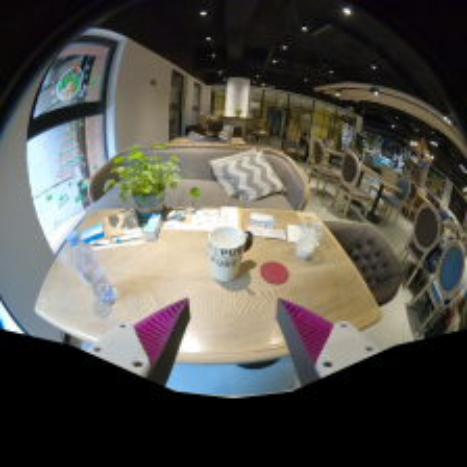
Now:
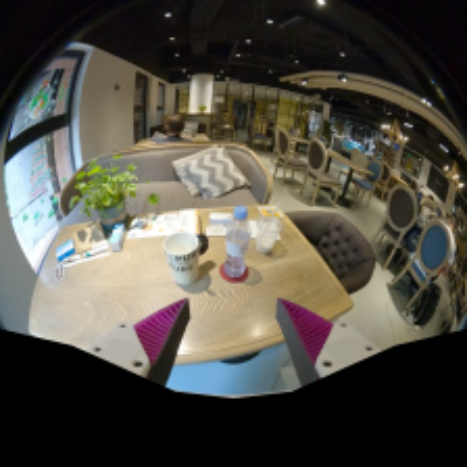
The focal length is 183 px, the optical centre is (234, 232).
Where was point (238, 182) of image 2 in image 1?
[275, 187]
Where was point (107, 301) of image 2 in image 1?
[135, 289]
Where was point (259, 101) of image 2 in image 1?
[294, 109]
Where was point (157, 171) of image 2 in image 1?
[193, 169]
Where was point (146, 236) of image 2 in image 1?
[184, 229]
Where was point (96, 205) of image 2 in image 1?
[134, 191]
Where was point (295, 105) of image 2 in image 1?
[328, 116]
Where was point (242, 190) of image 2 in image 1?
[278, 196]
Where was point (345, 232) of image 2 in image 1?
[376, 246]
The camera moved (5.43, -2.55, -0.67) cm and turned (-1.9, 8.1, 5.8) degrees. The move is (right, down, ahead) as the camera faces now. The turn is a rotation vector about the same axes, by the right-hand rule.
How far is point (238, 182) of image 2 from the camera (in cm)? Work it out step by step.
Same point in image 1: (275, 187)
Lens distortion: small
Corrected for the turn = (275, 187) rotated by (1.9, -8.1, -5.8) degrees = (244, 179)
Shift in x = 244 - 238 = 6 px, too small to triangulate
Depth by eye ≈ 144.7 cm
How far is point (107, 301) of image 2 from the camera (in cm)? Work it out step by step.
Same point in image 1: (135, 289)
Lens distortion: too large to triangulate
Depth by eye ≈ 39.7 cm
